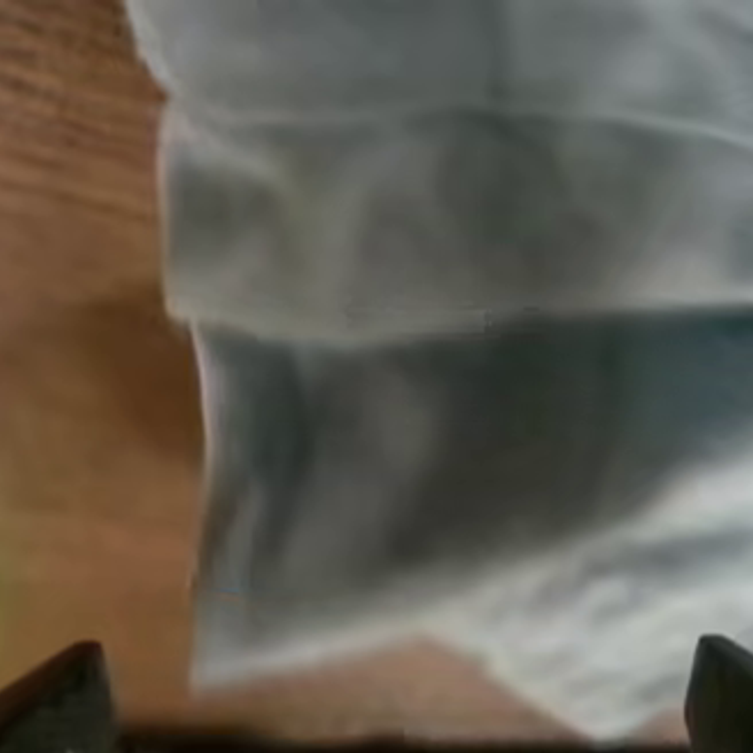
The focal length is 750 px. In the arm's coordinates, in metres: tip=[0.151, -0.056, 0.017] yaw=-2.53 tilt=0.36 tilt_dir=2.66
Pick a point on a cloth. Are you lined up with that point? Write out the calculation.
Cloth: at (650, 274)
Where the gripper would land: (373, 519)
Offset right in the picture ≈ 0.036 m
Offset up in the picture ≈ 0.038 m
Picture right, in the arm's axes = (cos(yaw), sin(yaw)) = (cos(-2.53), sin(-2.53)) = (-0.819, -0.574)
Picture up, in the arm's axes = (-sin(yaw), cos(yaw)) = (0.574, -0.819)
Move = offset right × picture right + offset up × picture up = 0.036 × (-0.819, -0.574) + 0.038 × (0.574, -0.819) = (-0.008, -0.052) m
New position = tip + move = (0.151, -0.056) + (-0.008, -0.052) = (0.143, -0.108) m
Distance to move = √((-0.008)² + (-0.052)²) = 0.053 m
Lined up (within 0.02 m)? 0.053 ≥ 0.02, so no
